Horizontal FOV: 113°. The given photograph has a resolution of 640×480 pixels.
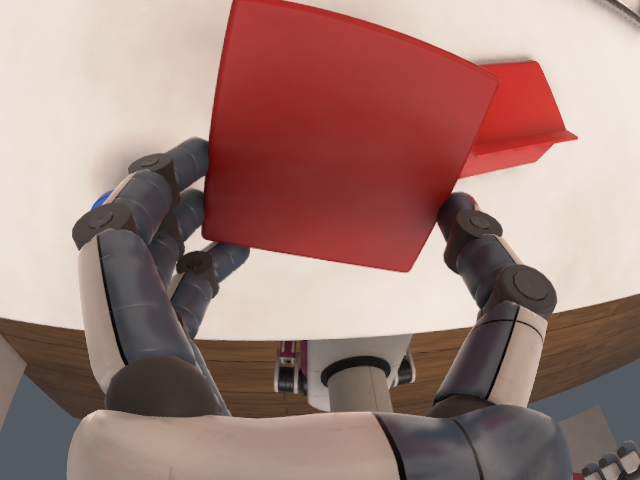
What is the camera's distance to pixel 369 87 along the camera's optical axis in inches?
3.95

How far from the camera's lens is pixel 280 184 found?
0.12 m

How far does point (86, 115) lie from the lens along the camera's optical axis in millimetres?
194

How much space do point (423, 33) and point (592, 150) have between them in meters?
0.22

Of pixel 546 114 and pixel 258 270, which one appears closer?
pixel 546 114

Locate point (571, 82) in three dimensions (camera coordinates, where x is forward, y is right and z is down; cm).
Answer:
(19.8, 21.7, -13.6)

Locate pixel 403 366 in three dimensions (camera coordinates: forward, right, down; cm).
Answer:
(103.0, 28.6, 43.4)

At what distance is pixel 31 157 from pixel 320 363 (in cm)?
76.0

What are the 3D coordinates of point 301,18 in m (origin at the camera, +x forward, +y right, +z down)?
(0.085, -0.006, -0.069)

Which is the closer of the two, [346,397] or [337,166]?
[337,166]

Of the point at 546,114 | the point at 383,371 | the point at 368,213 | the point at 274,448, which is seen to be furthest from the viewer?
the point at 383,371

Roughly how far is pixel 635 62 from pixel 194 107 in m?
0.41

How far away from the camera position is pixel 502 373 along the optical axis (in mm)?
62

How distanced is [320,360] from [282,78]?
781 mm

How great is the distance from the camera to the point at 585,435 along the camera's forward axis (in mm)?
3972

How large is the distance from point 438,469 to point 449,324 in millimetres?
394

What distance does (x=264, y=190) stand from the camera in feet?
0.40

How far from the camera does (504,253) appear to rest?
9.7 cm

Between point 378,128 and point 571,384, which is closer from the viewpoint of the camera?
point 378,128

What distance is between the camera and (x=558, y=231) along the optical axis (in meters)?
0.30

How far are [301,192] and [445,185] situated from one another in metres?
0.06

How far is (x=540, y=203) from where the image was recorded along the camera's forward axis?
0.27 metres

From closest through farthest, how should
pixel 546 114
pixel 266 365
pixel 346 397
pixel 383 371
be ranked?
1. pixel 546 114
2. pixel 346 397
3. pixel 383 371
4. pixel 266 365
